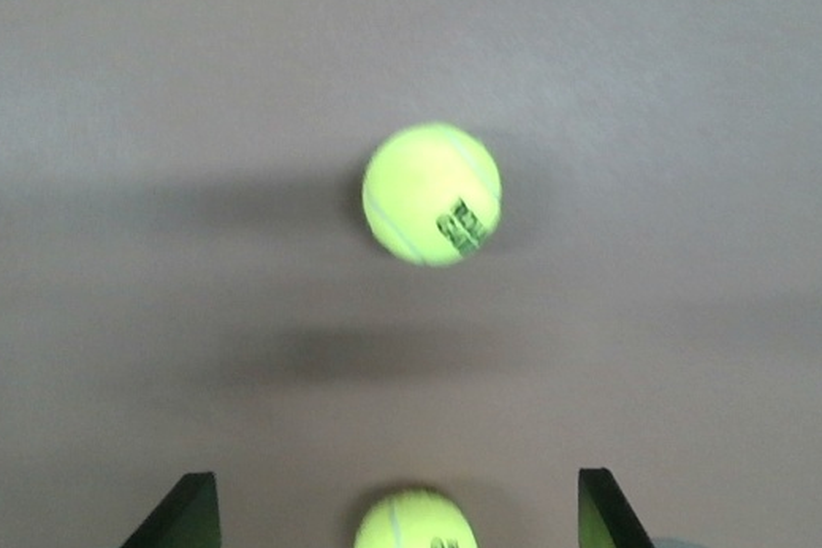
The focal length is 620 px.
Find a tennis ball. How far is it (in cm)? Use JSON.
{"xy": [430, 187], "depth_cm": 28.3}
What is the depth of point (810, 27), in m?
0.319
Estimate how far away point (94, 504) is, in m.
0.373
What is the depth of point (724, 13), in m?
0.319
